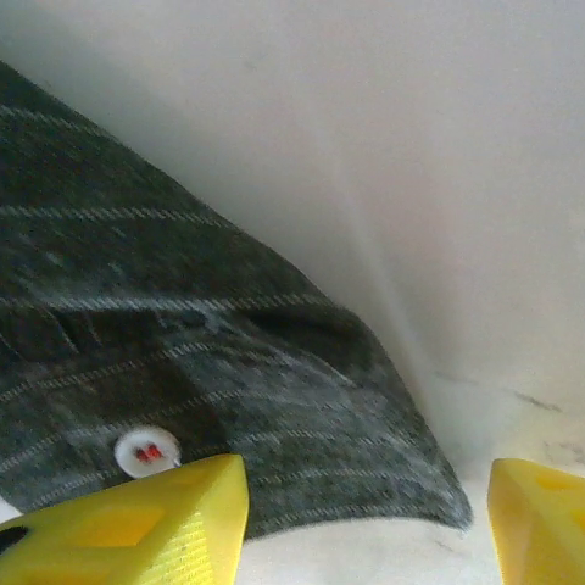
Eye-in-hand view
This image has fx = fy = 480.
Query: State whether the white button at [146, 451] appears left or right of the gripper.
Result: Left
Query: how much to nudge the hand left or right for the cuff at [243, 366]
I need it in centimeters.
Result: Left 2.0 cm
